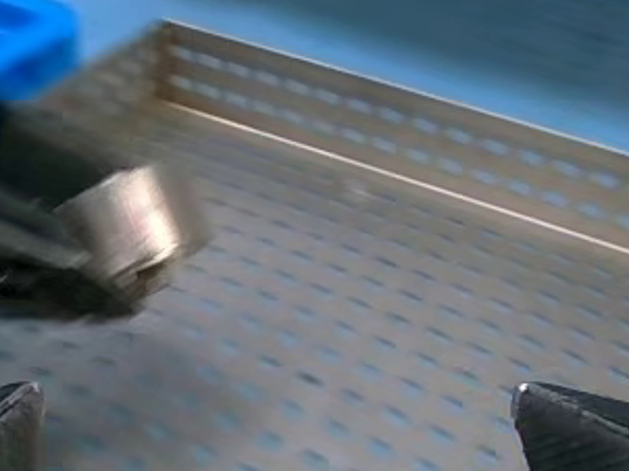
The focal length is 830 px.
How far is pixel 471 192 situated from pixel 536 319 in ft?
0.252

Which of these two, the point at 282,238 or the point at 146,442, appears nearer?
the point at 146,442

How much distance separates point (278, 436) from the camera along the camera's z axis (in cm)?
24.2

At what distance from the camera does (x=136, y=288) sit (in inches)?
7.59

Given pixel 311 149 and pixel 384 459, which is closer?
pixel 384 459

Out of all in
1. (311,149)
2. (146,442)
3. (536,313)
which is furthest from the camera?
(311,149)

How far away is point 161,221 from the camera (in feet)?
0.642

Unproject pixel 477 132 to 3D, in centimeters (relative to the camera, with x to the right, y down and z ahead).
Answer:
(6.5, -4.0, 35.3)

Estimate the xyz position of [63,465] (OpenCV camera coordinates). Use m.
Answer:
(-0.070, 0.065, 0.221)

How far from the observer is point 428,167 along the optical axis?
36.7 cm

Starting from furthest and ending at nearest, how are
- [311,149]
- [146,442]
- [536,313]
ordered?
[311,149] → [536,313] → [146,442]

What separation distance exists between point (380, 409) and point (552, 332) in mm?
78

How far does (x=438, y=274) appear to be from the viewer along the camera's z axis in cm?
31.9

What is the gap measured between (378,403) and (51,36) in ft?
0.607

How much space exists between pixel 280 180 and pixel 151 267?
0.543 ft

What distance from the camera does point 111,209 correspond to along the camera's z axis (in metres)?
0.185

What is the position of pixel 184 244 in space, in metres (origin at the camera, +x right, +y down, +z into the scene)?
(-0.032, 0.002, 0.205)

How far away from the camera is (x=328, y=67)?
1.196 ft

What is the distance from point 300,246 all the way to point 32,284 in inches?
5.92

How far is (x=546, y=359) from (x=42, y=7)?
0.238 m

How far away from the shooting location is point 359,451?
243 mm

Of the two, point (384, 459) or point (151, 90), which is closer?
point (384, 459)

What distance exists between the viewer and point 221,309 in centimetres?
28.3
